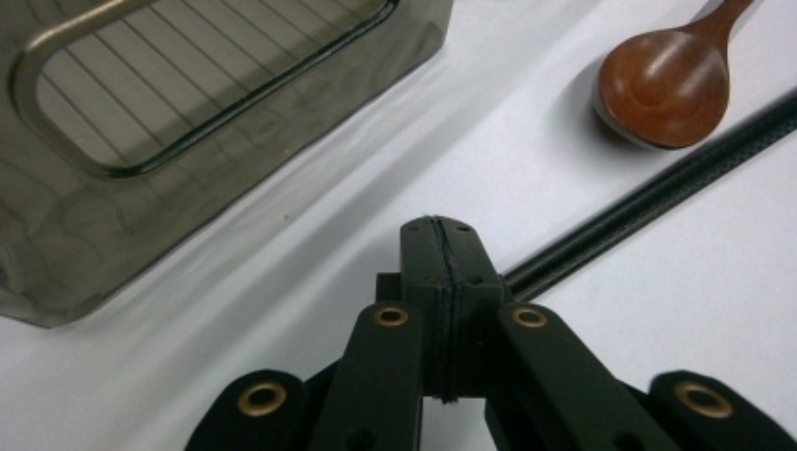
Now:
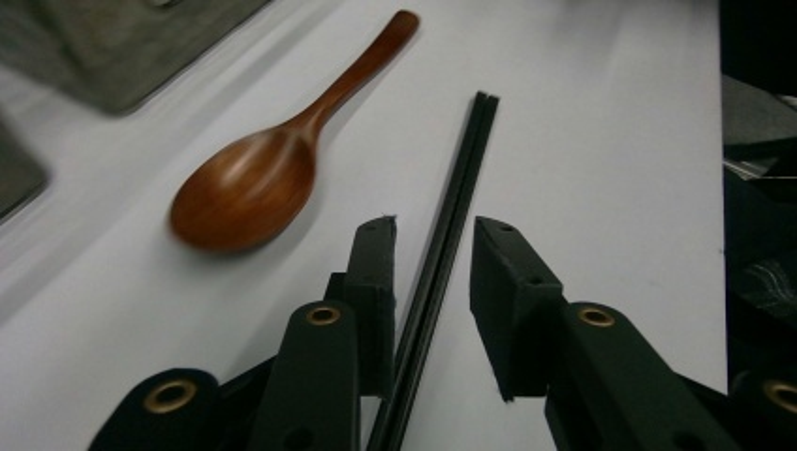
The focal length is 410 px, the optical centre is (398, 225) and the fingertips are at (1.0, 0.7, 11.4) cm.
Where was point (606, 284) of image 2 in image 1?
out of view
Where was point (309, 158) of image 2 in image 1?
[722, 78]
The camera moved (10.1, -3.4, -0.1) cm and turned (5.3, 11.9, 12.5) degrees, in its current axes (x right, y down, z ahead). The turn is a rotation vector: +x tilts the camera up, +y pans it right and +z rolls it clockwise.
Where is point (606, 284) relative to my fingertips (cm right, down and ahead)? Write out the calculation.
Match in image 1: out of view, so can't triangulate
Depth by eye ≈ 17.0 cm
Right of the camera = (x − centre x) × depth / focal length = (606 − 398) × 17.0 / 410 = 8.6 cm
Down from the camera = (y − centre y) × depth / focal length = (284 − 225) × 17.0 / 410 = 2.4 cm
From the fingertips = (right, down, depth) − fingertips = (8.6, 2.4, 17.0) − (1.0, 0.7, 11.4) = (7.6, 1.7, 5.6) cm
If I closed now, would that point be between the fingertips? no
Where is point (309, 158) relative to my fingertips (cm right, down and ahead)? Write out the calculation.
Match in image 1: (722, 78)
Lens distortion: small
Corrected for the turn = (722, 78) rotated by (-5.3, -11.9, -12.5) degrees = (566, 86)
Disparity in x = 566 − 309 = 257 px
Pixels from centre = 566 − 398 = 168 px
Depth = (focal length × move right − pixels from centre × move ahead) / disparity = (410 × 10.1 − 168 × (-0.1)) / 257 = (4141 − (-16.8)) / 257 = 4157.8 / 257 = 16.2 cm
Right of the camera = (x − centre x) × depth / focal length = (309 − 398) × 16.2 / 410 = -3.5 cm
Down from the camera = (y − centre y) × depth / focal length = (158 − 225) × 16.2 / 410 = -2.6 cm
From the fingertips = (right, down, depth) − fingertips = (-3.5, -2.6, 16.2) − (1.0, 0.7, 11.4) = (-4.5, -3.3, 4.8) cm
If I closed now, would that point be between the fingertips? no
